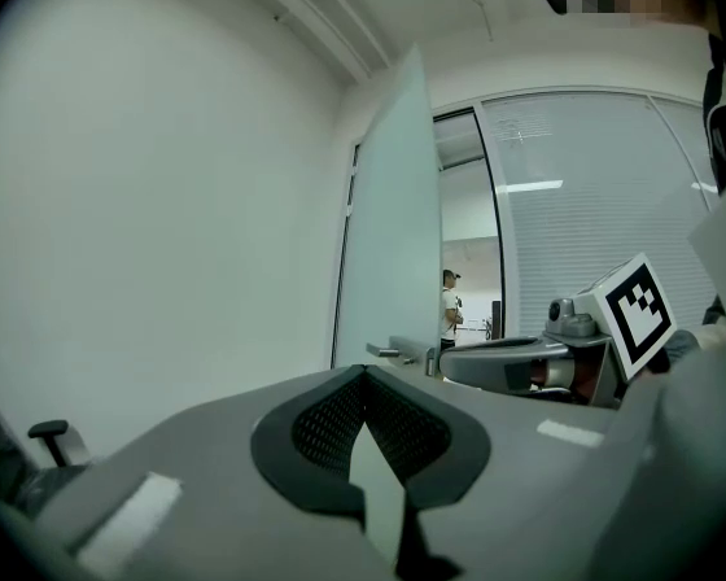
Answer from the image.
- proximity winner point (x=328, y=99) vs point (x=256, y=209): Point (x=256, y=209)
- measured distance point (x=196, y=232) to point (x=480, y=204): 124.3 centimeters
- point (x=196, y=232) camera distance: 66.9 centimeters
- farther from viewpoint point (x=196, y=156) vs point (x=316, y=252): Point (x=316, y=252)
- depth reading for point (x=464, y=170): 78.0 centimeters
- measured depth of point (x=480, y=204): 73.3 centimeters
